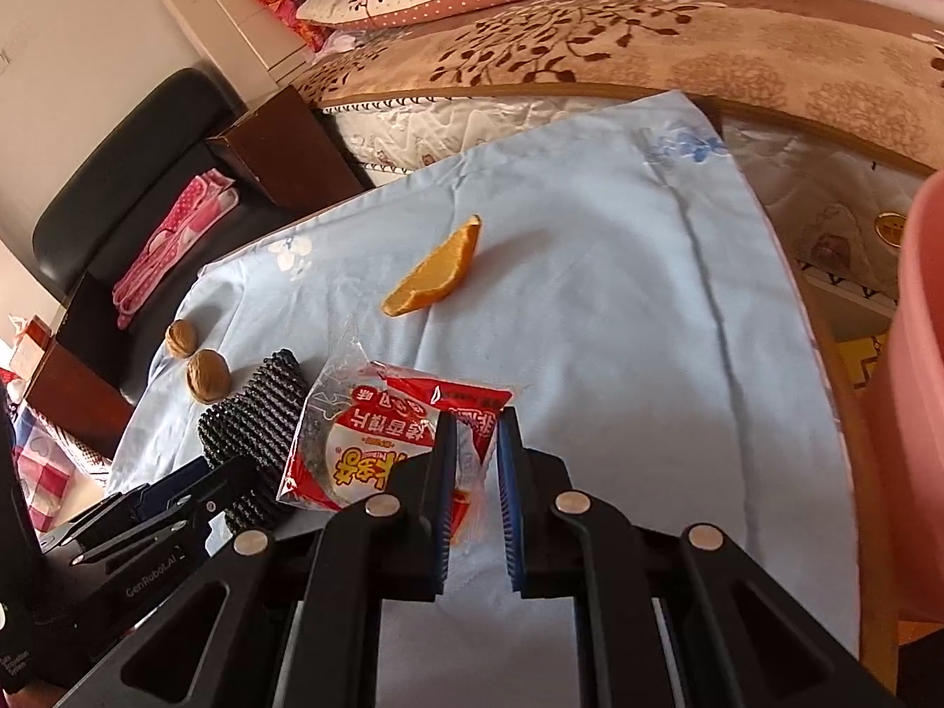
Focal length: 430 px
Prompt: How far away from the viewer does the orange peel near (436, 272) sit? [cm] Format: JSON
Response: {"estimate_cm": 23.0}

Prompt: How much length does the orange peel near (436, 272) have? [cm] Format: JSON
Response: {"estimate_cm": 6.2}

